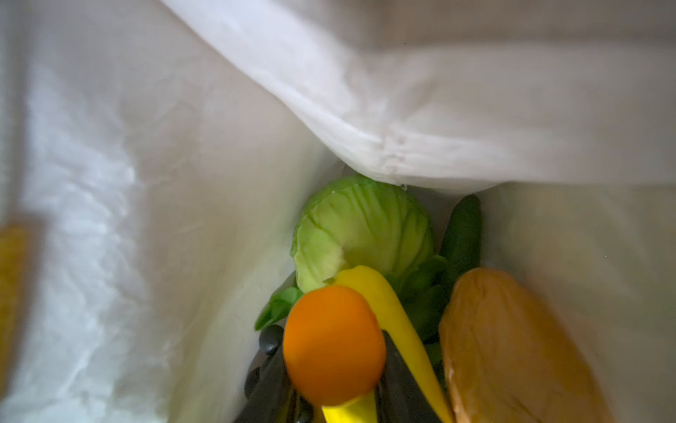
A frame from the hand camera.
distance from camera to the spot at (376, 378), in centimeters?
6.6 centimeters

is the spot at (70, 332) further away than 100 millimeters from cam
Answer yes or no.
No

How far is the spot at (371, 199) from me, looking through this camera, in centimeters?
13.8 centimeters

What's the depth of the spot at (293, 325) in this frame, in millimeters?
69 millimeters

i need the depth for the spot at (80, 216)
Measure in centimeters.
5.5 centimeters

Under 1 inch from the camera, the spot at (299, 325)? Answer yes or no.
No

